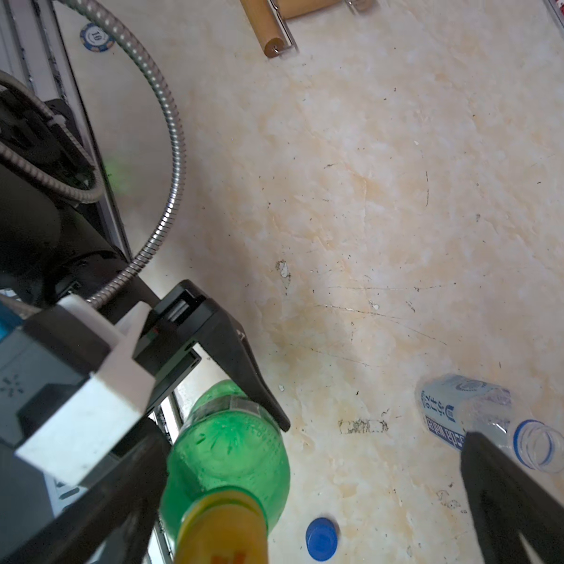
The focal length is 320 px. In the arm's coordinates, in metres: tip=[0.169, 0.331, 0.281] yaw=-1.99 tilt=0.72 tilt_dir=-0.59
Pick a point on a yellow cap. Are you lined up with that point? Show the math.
Yellow cap: pixel (222, 532)
Where the gripper would land if it went straight down: (280, 387)
Error right in the picture ≈ -0.028 m
Error up in the picture ≈ -0.021 m
Picture right, in the arm's axes = (cos(yaw), sin(yaw)) = (cos(-1.99), sin(-1.99)) = (-0.407, -0.913)
Picture up, in the arm's axes = (-sin(yaw), cos(yaw)) = (0.913, -0.407)
Move = error right × picture right + error up × picture up = -0.028 × (-0.407, -0.913) + (-0.021) × (0.913, -0.407) = (-0.008, 0.034) m
Target = tip + move = (0.169, 0.331) + (-0.008, 0.034) = (0.161, 0.365) m
Distance to move = √((-0.008)² + 0.034²) = 0.035 m
Lined up (within 0.02 m)? 0.035 ≥ 0.02, so no
